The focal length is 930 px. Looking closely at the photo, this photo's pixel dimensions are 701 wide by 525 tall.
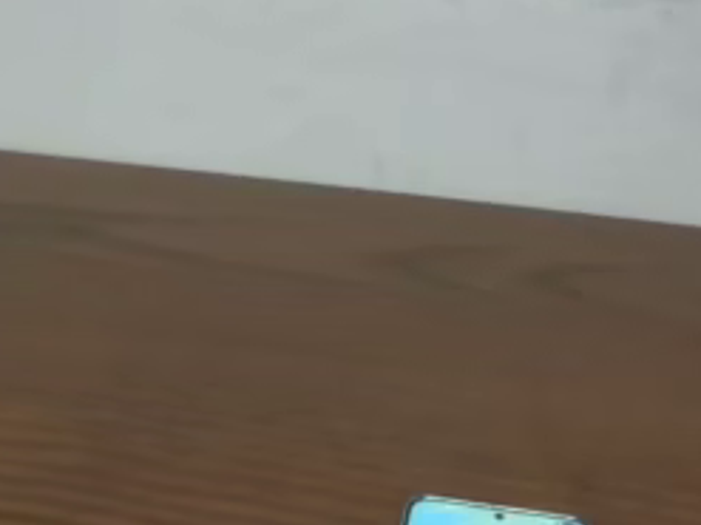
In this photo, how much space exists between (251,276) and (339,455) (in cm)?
15.8

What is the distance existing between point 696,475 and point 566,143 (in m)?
0.275

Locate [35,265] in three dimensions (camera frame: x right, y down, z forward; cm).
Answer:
(-16.8, 0.2, 50.5)

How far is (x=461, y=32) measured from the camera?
573 mm

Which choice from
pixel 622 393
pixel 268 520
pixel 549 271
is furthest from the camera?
pixel 549 271

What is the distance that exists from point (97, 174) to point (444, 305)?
26.1 cm

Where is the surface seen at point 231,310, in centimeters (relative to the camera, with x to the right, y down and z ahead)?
(-6.0, 2.5, 47.3)

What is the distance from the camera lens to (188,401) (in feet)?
1.316

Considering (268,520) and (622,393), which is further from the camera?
(622,393)

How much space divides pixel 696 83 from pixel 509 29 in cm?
12.0

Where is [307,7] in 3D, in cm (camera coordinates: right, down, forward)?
(-2.5, -15.4, 58.0)

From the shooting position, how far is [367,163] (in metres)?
0.616

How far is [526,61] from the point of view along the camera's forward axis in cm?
57.4

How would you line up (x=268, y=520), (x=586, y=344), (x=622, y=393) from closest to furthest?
(x=268, y=520), (x=622, y=393), (x=586, y=344)

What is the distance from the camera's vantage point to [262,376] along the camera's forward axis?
0.422m

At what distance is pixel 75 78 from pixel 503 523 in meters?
0.430

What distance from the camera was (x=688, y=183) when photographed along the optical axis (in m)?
0.592

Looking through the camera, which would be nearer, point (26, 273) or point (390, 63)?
point (26, 273)

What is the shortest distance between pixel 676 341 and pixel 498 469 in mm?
153

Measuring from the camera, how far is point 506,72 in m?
0.579

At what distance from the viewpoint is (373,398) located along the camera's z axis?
1.345 feet

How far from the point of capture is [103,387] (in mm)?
409

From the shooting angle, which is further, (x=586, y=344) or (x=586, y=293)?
(x=586, y=293)
